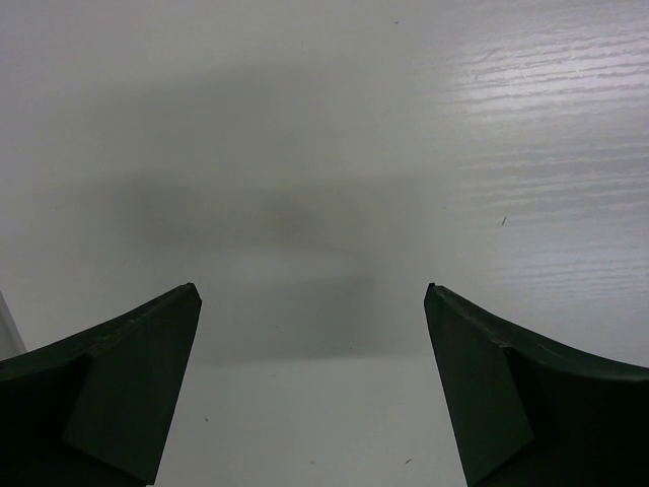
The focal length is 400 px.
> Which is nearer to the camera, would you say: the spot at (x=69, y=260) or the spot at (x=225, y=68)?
Comparing the spot at (x=69, y=260) and the spot at (x=225, y=68), the smaller distance from the camera belongs to the spot at (x=225, y=68).
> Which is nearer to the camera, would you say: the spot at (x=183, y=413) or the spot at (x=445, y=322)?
Comparing the spot at (x=183, y=413) and the spot at (x=445, y=322), the smaller distance from the camera belongs to the spot at (x=445, y=322).
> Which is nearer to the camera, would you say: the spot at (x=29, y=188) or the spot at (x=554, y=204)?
Comparing the spot at (x=29, y=188) and the spot at (x=554, y=204), the smaller distance from the camera belongs to the spot at (x=554, y=204).
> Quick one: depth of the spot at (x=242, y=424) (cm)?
The scene depth at the spot at (x=242, y=424) is 23.8 centimeters.
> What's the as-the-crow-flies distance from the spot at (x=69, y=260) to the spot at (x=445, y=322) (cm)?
The spot at (x=69, y=260) and the spot at (x=445, y=322) sit about 20.2 centimeters from each other.
